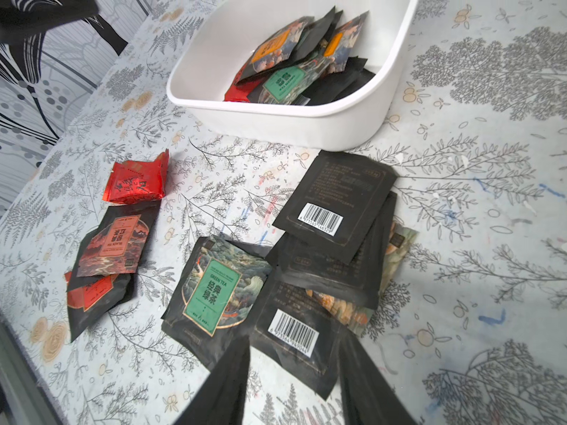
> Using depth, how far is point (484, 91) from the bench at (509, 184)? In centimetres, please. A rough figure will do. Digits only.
8
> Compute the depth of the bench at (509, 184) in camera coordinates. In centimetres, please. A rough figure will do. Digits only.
16
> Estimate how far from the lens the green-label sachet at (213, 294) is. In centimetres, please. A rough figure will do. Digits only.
21
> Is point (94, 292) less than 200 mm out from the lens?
No
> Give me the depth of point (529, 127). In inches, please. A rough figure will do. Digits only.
7
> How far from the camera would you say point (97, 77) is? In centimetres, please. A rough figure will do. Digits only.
61
